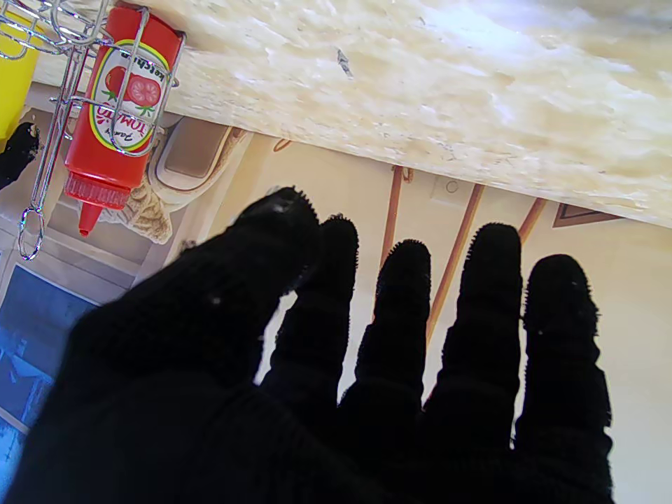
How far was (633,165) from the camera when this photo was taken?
24.2 cm

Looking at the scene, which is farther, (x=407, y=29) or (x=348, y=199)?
(x=348, y=199)

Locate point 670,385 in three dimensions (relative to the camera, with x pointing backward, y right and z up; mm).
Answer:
(-332, 309, -123)

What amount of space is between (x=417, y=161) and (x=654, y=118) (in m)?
0.246

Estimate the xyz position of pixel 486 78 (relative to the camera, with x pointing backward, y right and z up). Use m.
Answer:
(-0.202, 0.081, 0.093)

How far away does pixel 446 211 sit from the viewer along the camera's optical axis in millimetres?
464

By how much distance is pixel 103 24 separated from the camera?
0.257 meters

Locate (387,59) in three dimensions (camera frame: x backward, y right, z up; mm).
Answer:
(-220, 30, 110)

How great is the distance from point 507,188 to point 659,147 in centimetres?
19.4

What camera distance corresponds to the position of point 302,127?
0.435m

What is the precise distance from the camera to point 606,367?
36.0 centimetres

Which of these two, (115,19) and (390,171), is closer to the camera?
(115,19)

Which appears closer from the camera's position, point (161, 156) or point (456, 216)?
point (456, 216)

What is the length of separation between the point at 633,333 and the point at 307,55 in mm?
385

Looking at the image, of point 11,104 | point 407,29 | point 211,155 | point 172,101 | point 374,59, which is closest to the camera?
point 407,29

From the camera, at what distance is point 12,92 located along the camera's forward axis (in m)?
0.389

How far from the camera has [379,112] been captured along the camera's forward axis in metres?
0.308

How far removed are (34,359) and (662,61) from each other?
0.826 m

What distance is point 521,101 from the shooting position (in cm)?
21.2

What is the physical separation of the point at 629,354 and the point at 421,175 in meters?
0.294

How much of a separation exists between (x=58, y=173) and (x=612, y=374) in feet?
2.792

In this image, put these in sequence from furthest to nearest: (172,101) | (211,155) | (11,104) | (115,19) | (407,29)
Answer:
1. (211,155)
2. (172,101)
3. (11,104)
4. (115,19)
5. (407,29)

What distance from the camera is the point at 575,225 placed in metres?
0.400
